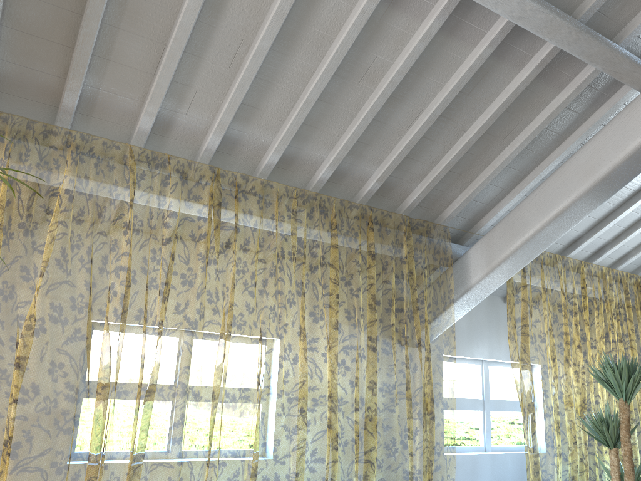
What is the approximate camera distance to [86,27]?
2.79 m

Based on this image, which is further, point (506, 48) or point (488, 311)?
point (488, 311)

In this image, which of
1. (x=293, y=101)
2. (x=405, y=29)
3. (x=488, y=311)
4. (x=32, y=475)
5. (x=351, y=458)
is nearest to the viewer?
(x=405, y=29)

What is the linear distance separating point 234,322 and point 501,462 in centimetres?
475

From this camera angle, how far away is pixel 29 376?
8.04 metres

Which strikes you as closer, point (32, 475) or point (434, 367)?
point (32, 475)

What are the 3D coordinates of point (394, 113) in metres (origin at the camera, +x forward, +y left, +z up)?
(3.73, -0.49, 0.85)

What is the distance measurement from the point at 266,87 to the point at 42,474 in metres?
6.80

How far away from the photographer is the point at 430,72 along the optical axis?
11.6ft

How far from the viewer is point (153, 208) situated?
28.5 feet

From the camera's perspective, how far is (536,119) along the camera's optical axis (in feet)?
13.2

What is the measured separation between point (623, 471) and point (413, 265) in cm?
1077

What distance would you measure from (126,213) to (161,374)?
2.61m

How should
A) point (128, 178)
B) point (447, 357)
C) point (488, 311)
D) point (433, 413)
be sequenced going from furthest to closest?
point (433, 413), point (447, 357), point (128, 178), point (488, 311)

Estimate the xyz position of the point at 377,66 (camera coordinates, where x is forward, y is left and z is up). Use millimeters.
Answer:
(3401, -351, 1068)

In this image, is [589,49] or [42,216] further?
[42,216]

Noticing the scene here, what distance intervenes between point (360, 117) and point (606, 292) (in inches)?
621

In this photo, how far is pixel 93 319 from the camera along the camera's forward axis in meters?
8.54

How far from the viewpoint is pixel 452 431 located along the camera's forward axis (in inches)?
360

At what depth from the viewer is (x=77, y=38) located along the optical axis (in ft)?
9.35

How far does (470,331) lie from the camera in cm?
574

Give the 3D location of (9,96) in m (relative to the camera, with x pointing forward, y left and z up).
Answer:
(3.07, 1.72, 0.80)

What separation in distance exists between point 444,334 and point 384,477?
2644mm
